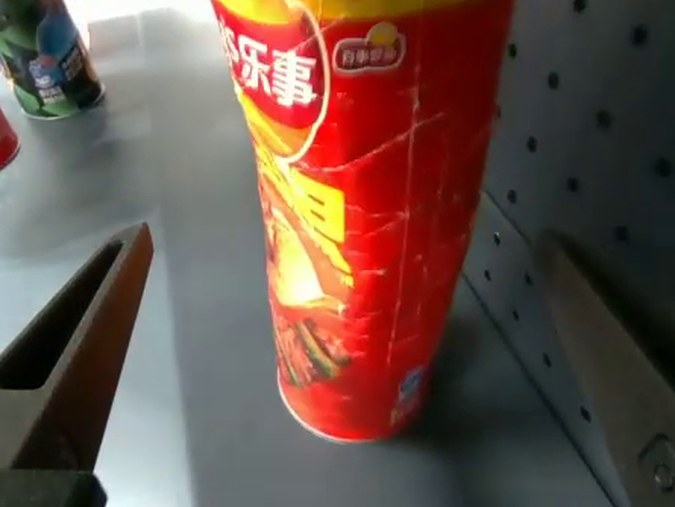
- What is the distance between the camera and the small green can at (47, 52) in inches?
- 13.7 inches.
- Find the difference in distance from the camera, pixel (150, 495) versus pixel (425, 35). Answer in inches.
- 4.8 inches.
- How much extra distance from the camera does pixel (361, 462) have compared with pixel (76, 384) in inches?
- 5.4 inches.
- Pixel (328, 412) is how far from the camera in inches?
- 7.3 inches.
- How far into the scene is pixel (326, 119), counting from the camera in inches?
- 3.7 inches.
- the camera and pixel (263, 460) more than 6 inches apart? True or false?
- True.
